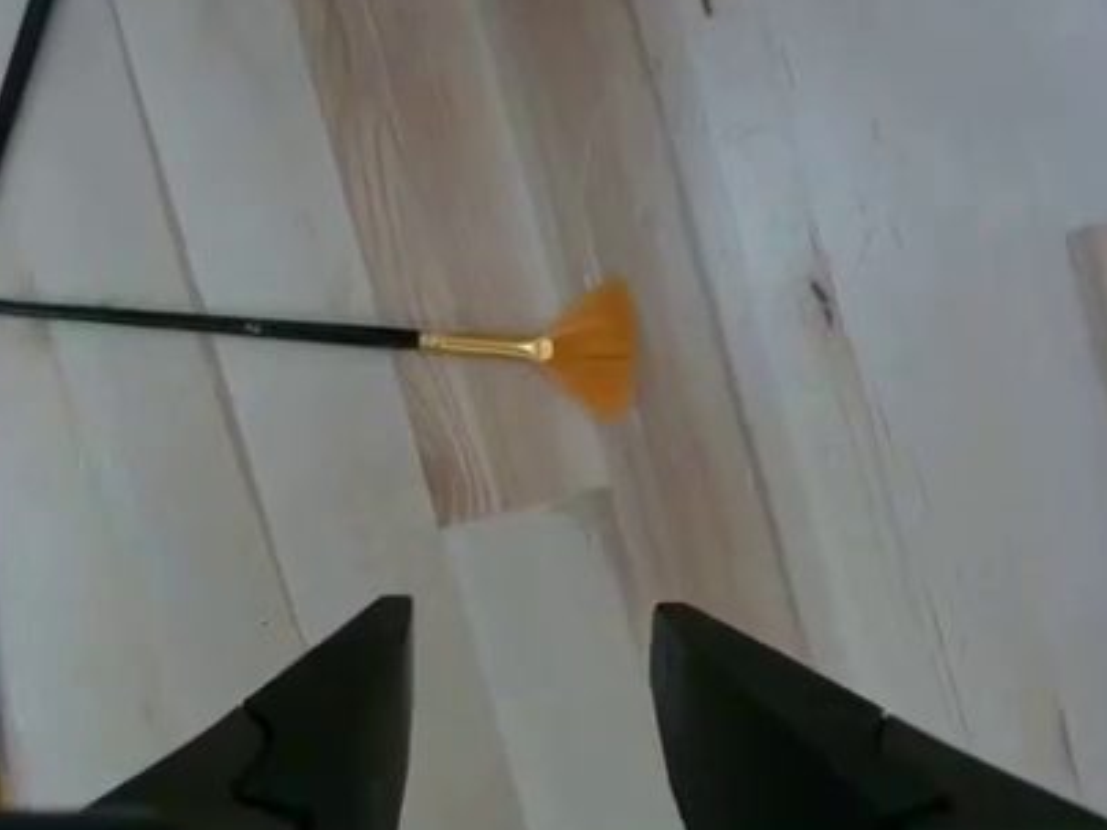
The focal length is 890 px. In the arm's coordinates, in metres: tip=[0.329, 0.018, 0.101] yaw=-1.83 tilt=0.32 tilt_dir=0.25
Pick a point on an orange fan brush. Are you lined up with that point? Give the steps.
Orange fan brush: at (595, 343)
Where the gripper would land: (570, 523)
Offset right in the picture ≈ 0.006 m
Offset up in the picture ≈ 0.043 m
Picture right, in the arm's axes = (cos(yaw), sin(yaw)) = (cos(-1.83), sin(-1.83)) = (-0.256, -0.967)
Picture up, in the arm's axes = (-sin(yaw), cos(yaw)) = (0.967, -0.256)
Move = offset right · picture right + offset up · picture up = 0.006 · (-0.256, -0.967) + 0.043 · (0.967, -0.256) = (0.040, -0.017) m
Target = tip + move = (0.329, 0.018) + (0.040, -0.017) = (0.369, 0.001) m
Distance to move = √(0.040² + (-0.017)²) = 0.043 m
Lined up (within 0.02 m)? 0.043 ≥ 0.02, so no
